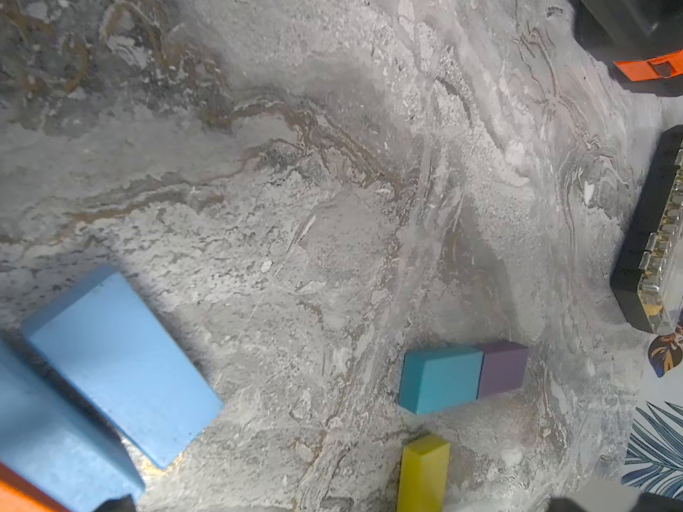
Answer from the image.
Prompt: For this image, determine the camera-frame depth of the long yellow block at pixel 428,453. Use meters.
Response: 0.248 m.

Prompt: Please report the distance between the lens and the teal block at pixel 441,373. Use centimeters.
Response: 24.1 cm from the camera.

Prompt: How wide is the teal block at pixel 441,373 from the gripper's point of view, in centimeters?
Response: Approximately 3.4 cm.

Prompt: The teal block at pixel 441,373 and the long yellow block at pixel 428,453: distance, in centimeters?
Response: It comes to 4.6 cm.

